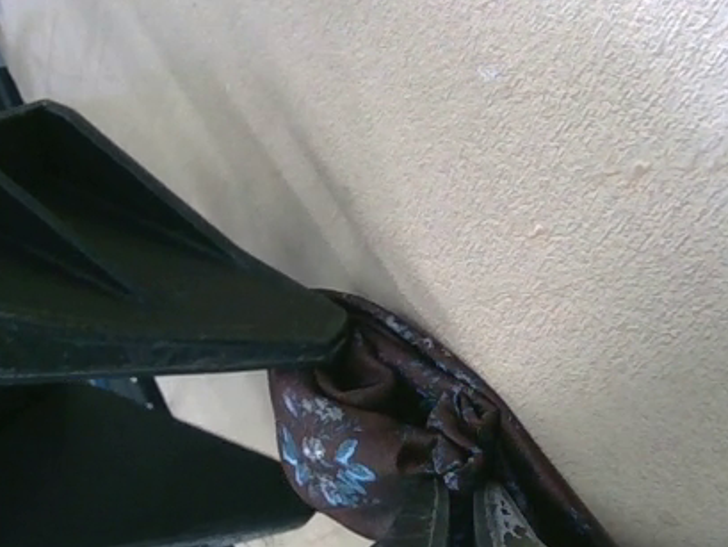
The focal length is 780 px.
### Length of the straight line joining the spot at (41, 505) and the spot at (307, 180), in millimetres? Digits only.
93

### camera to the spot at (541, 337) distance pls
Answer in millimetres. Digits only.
133

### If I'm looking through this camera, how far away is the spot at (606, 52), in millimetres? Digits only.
107

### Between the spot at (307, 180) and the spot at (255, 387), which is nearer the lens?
spot at (307, 180)

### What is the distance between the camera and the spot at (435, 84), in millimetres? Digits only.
142

